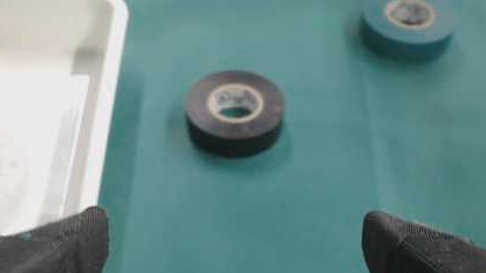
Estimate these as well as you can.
The breadth of the black tape at 233,107 is about 0.063 meters.
The camera is separated from the black tape at 233,107 by 0.512 meters.
